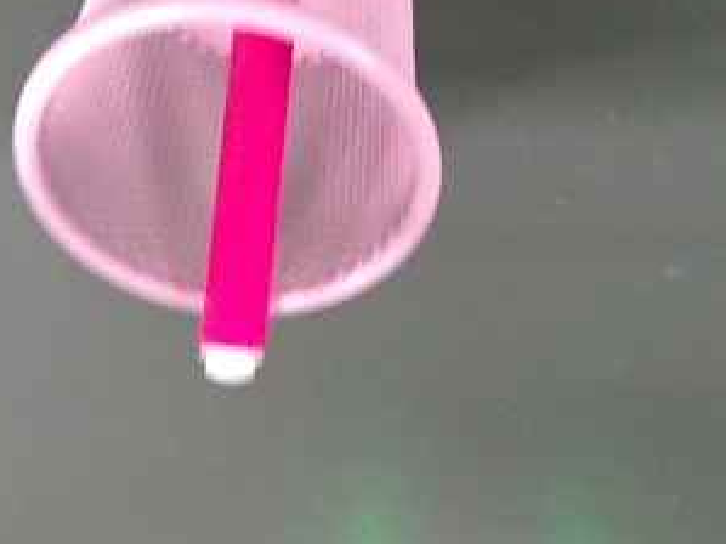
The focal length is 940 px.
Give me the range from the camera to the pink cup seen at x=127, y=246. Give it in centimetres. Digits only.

22.5

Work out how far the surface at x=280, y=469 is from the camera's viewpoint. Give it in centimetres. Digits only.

49.2

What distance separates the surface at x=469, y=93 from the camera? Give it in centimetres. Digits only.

30.2

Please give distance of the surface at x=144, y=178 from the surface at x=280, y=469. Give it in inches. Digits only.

11.2

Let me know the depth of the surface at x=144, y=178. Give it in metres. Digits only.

0.239

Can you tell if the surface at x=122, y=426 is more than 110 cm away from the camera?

No

